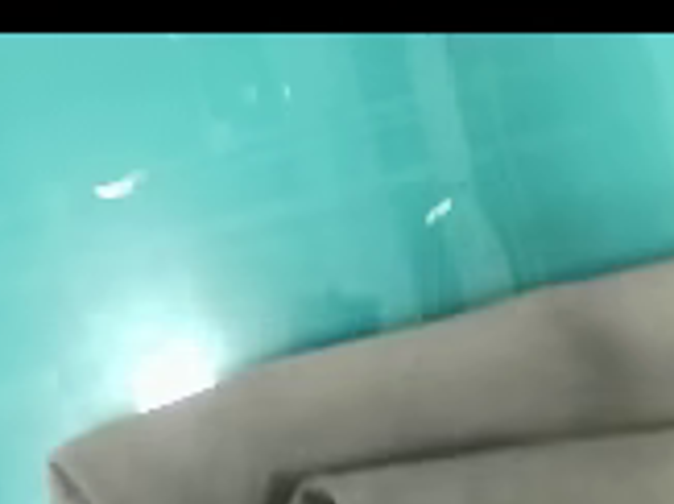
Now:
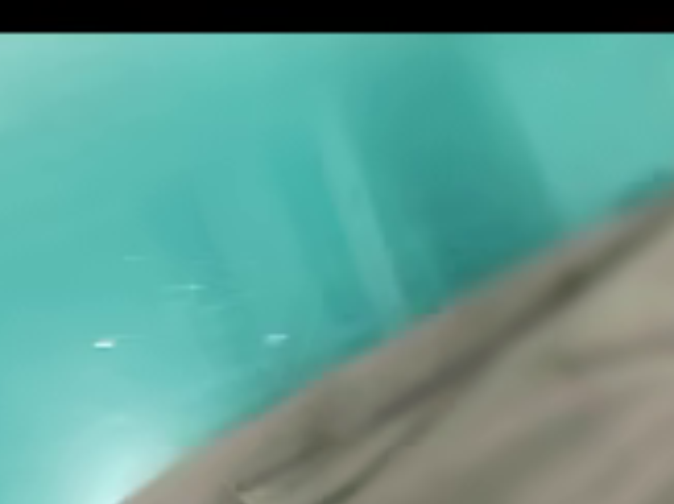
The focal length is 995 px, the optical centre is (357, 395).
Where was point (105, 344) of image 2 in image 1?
[139, 178]
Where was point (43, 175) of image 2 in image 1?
out of view
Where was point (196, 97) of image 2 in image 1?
out of view
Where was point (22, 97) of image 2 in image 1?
out of view
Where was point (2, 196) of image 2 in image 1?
out of view
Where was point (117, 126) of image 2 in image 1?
out of view
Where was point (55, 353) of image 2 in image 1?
[50, 182]
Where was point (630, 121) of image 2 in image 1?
out of view
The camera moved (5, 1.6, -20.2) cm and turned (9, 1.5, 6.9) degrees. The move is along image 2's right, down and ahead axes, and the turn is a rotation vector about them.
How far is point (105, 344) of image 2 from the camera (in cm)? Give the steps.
In image 1: (139, 178)
Lens distortion: small
Without the rotation = (139, 178) rotated by (-9, -1.5, -6.9) degrees = (101, 365)
Parallax in y = 365 − 344 = 21 px
Pixels from centre = 365 − 395 = -30 px
Depth = (focal length × move down − pixels from centre × move ahead) / parallax = (995 × 1.6 − (-30) × (-20.2)) / 21 = (1592 − 606) / 21 = 986 / 21 = 47.0 cm
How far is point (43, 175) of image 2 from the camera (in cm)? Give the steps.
In image 1: out of view, so can't triangulate
Depth by eye ≈ 48.0 cm
